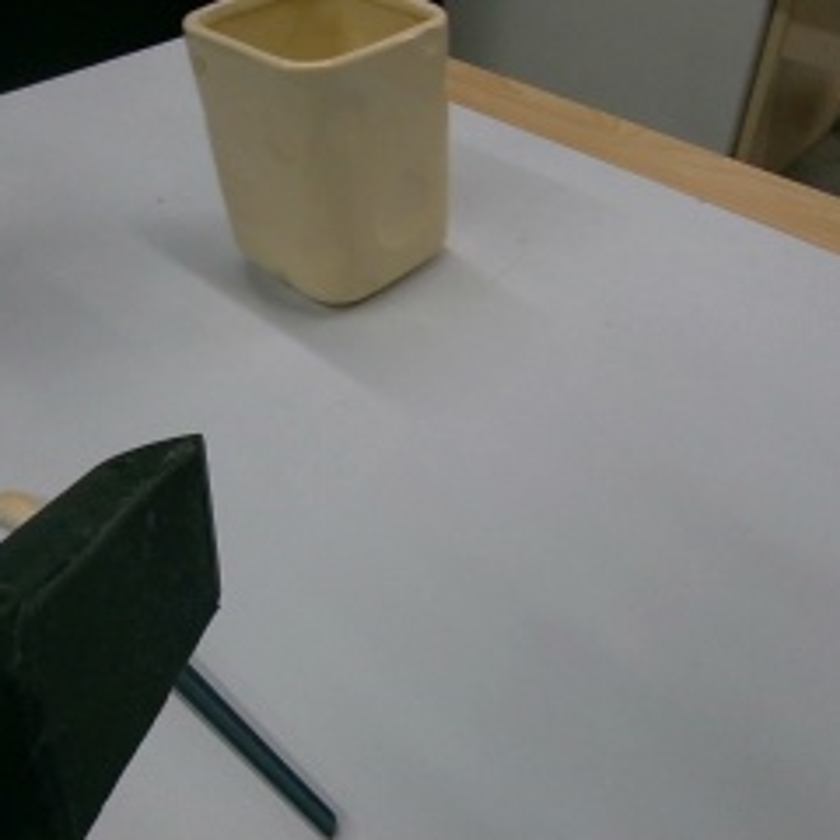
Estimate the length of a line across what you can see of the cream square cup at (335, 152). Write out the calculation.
Physical span ≈ 9.5 cm
Edge pixels: (215, 152), (446, 152)
Span in the image = 446 - 215 = 231 px
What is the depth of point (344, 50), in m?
0.340
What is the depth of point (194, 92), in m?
0.498
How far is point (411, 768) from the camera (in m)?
0.202
